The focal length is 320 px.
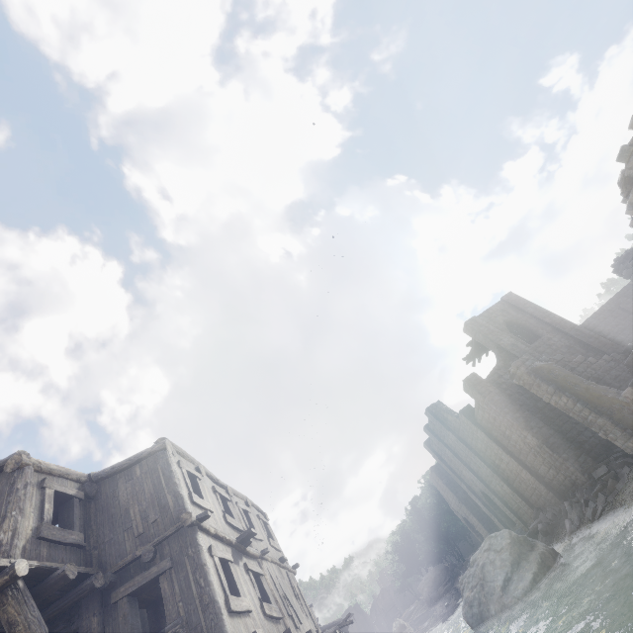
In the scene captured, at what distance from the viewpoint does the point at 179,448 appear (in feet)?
33.9

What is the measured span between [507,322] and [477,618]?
21253 millimetres

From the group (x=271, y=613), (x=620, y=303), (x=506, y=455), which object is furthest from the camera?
(x=620, y=303)

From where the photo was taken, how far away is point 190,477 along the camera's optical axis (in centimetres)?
1011

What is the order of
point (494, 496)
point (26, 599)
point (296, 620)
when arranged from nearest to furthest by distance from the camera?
point (26, 599) < point (296, 620) < point (494, 496)

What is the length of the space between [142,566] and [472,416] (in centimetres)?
2704

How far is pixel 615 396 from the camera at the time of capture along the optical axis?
51.2ft

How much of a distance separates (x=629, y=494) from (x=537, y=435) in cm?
539

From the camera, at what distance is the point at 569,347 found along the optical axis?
25016mm

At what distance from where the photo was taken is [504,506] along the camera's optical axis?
3036 cm

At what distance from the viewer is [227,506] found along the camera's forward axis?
1166 centimetres

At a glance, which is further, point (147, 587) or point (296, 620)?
point (296, 620)

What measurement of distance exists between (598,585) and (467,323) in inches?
741

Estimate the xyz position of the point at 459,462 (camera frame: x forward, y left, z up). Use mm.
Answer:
(34094, -15395, -15715)

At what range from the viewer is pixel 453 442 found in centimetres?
3359

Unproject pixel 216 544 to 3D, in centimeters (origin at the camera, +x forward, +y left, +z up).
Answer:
(852, 270, -613)

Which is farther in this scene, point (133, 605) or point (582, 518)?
point (582, 518)

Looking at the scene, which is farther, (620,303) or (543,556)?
(620,303)

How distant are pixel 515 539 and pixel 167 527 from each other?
67.6 ft

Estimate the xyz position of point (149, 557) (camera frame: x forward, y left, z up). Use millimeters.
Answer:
(7332, 3861, -5579)

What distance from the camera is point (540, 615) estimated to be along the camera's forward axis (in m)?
15.4

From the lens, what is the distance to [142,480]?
8.93 metres

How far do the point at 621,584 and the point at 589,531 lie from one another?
8.20 m
